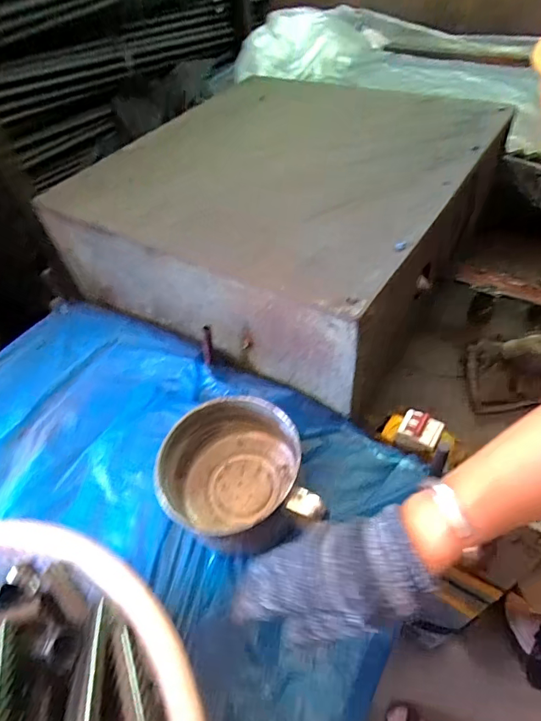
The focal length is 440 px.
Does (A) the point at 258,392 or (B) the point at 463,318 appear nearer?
(A) the point at 258,392

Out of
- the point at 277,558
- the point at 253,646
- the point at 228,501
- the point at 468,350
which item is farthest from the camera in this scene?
the point at 468,350

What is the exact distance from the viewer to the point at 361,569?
0.291 meters

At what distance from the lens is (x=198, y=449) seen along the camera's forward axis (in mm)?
505

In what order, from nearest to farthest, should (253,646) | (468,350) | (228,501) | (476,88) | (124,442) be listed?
(253,646) → (228,501) → (124,442) → (468,350) → (476,88)

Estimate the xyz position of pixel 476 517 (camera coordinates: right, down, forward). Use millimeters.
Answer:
(136, 103, 289)

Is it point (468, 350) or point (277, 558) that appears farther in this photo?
point (468, 350)

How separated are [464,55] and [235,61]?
595mm

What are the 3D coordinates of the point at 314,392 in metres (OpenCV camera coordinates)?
(0.056, 0.041, 0.560)

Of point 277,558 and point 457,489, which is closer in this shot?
point 457,489

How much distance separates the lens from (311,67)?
1.133 metres

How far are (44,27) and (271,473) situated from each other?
1206 mm

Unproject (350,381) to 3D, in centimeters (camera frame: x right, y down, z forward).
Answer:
(9.1, 2.4, 50.0)

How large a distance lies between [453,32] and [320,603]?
1291 millimetres

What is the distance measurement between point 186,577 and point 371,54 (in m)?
1.285

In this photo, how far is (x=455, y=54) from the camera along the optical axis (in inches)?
44.25

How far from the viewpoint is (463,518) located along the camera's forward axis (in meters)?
0.289

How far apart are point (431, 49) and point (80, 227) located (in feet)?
3.351

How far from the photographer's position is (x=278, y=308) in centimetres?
48.4

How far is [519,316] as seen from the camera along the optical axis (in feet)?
2.263

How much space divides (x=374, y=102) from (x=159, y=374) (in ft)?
1.775

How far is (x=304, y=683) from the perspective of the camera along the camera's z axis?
1.251 feet

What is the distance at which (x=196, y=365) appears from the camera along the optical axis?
0.589 metres
